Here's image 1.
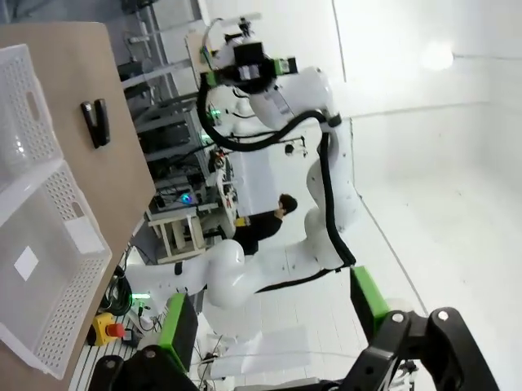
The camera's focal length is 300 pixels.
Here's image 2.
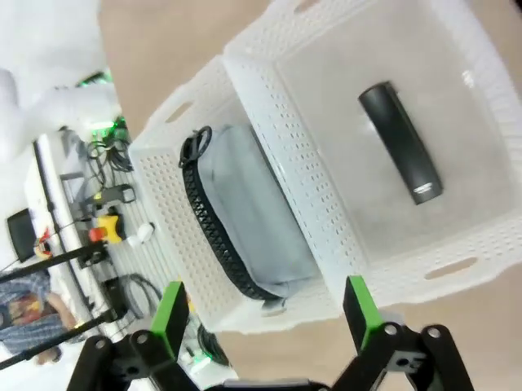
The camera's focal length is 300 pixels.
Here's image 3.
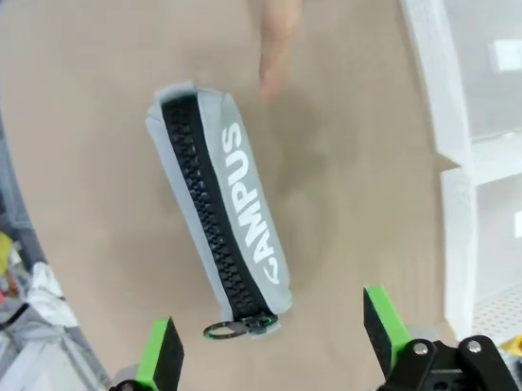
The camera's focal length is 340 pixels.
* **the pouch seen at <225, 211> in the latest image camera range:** 0.2 m
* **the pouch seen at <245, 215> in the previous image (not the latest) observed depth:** 0.3 m
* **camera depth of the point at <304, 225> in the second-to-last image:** 0.3 m
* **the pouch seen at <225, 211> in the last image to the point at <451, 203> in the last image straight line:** 0.2 m
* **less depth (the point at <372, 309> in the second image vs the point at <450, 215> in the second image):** The point at <372, 309> in the second image
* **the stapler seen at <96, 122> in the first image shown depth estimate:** 0.6 m
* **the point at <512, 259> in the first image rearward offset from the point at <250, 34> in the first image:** 2.0 m
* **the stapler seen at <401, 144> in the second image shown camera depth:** 0.2 m
